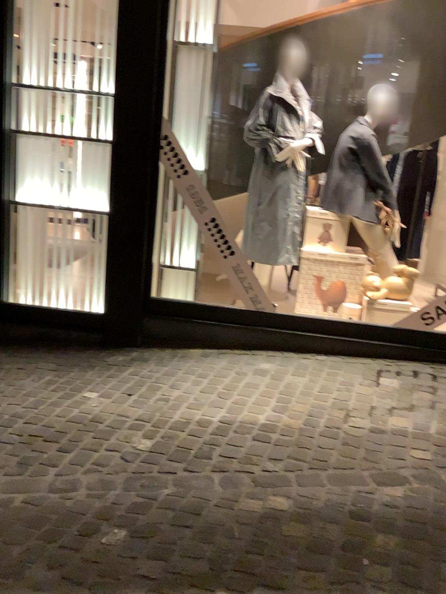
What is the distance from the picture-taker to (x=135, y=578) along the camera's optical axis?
1.94 meters

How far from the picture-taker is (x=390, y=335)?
4.03 metres

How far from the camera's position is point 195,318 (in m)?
4.16

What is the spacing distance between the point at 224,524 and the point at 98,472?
66 cm

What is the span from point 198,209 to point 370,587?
8.60 ft

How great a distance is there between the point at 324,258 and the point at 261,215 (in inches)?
21.7

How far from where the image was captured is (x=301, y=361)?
386 cm

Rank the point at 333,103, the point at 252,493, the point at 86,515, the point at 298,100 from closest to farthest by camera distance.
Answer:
the point at 86,515 → the point at 252,493 → the point at 298,100 → the point at 333,103

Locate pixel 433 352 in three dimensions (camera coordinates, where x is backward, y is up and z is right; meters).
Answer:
(-3.95, -0.36, 1.37)

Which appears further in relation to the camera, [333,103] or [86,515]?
[333,103]

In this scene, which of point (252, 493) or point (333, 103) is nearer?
point (252, 493)

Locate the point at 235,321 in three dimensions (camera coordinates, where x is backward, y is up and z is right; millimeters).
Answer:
(-4163, -165, 88)

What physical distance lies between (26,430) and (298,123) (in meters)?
2.69

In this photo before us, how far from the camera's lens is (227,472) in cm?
261

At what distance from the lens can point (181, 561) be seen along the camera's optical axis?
202 centimetres

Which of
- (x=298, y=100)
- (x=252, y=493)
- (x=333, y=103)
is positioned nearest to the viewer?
(x=252, y=493)

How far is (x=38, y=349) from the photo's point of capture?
13.4 feet

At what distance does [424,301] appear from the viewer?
403cm

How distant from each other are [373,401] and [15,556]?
1997mm

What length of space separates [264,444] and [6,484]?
113 centimetres

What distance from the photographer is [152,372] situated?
12.0 feet

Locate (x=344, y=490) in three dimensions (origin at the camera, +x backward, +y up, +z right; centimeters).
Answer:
(-247, -78, 49)
